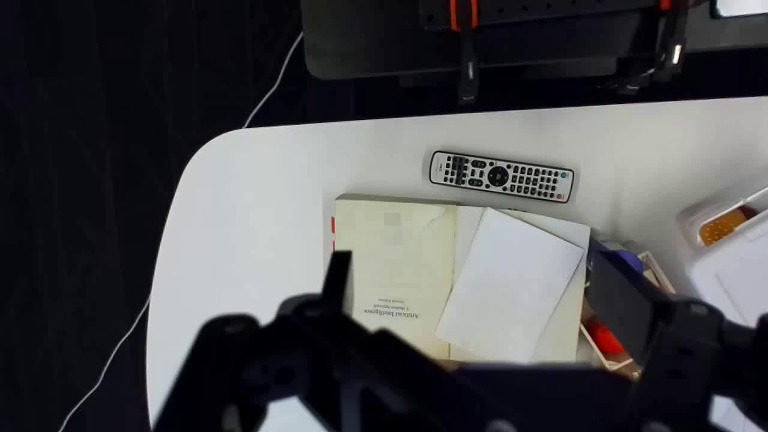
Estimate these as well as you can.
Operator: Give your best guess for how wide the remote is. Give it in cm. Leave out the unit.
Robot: 4.7
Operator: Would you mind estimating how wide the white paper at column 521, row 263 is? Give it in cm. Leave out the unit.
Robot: 13.9
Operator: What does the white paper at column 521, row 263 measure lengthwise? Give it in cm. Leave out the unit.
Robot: 21.1
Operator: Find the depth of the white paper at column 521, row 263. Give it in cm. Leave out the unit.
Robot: 62.2
